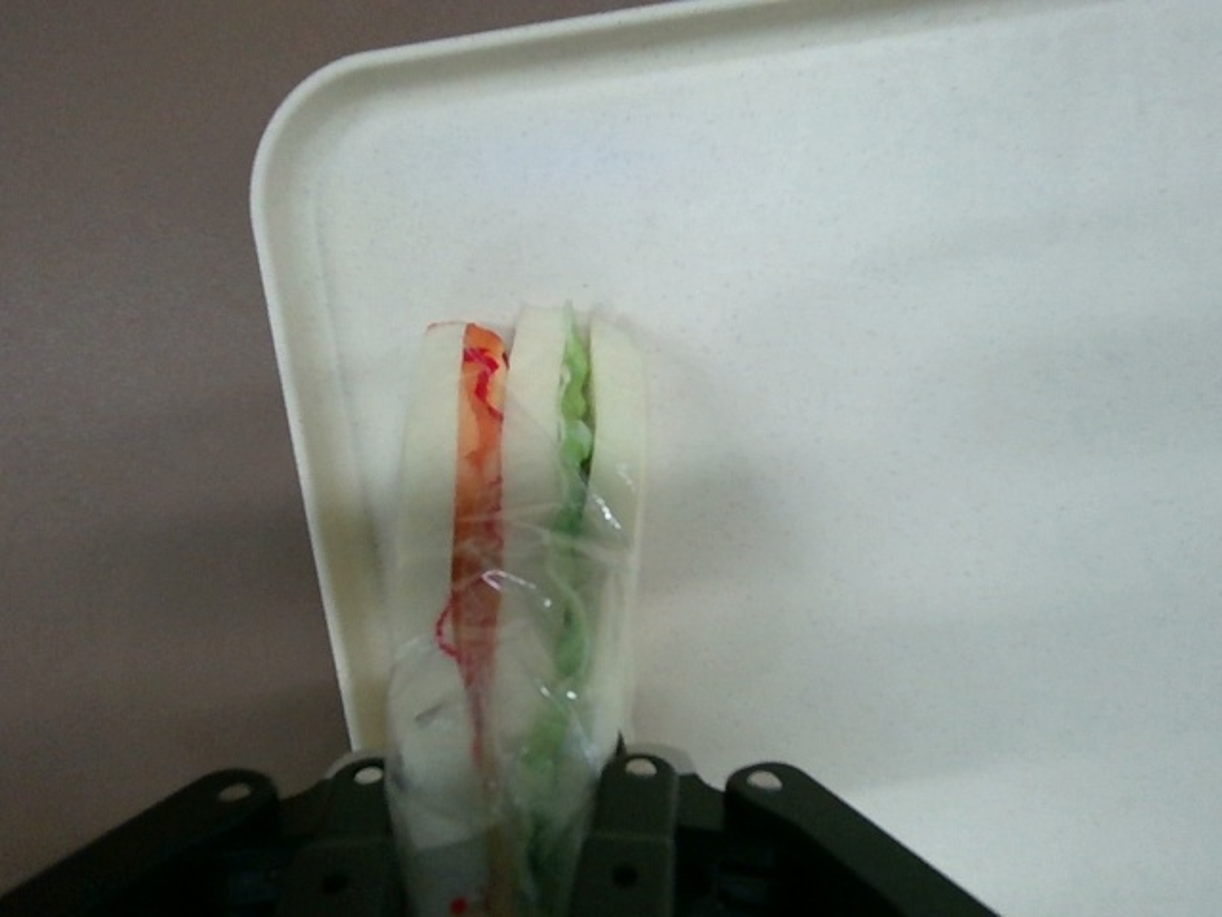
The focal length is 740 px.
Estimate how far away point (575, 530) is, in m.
0.136
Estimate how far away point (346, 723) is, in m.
0.211
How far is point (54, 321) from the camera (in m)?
0.198
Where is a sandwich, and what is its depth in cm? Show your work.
Location: (518, 575)
Edge pixels: (389, 604), (633, 621)
Apparent size = sqrt((633 - 389)^2 + (621 - 604)^2) = 245 px
Actual size: about 4.3 cm
Depth = focal length * actual size / apparent size = 740 * 4.3 / 245 = 13.0 cm
